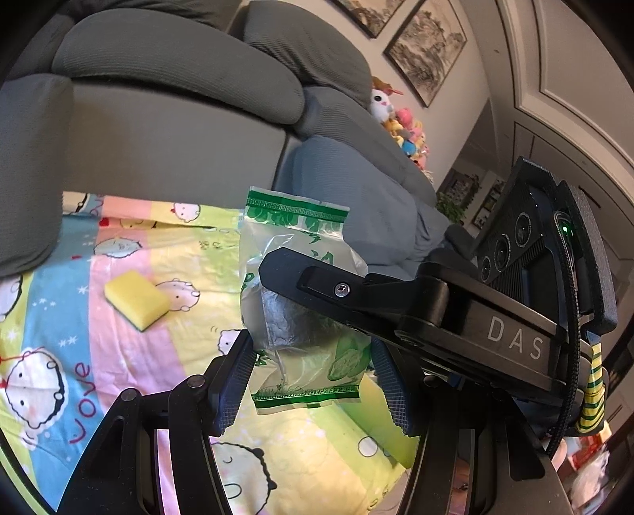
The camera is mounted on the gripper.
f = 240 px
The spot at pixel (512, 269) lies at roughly 8.4cm from the camera.
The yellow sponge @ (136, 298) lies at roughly 26.5cm from the camera.
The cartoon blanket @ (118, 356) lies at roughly 21.0cm from the camera.
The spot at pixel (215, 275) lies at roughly 42.7cm from the camera.
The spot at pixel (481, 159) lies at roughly 347.4cm from the camera.
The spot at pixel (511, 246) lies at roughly 8.6cm from the camera.
